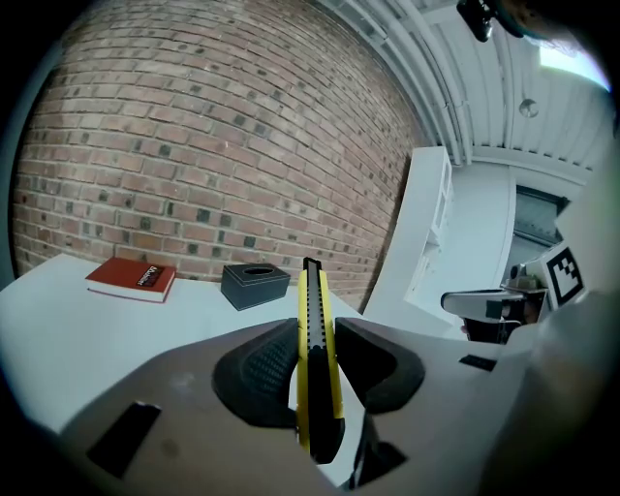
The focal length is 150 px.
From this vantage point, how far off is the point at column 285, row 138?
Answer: 47.4 centimeters
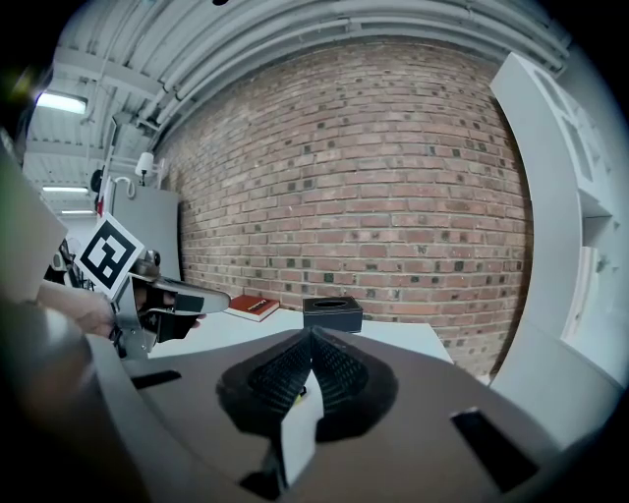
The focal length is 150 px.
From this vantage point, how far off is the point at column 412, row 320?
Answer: 52.1 centimeters
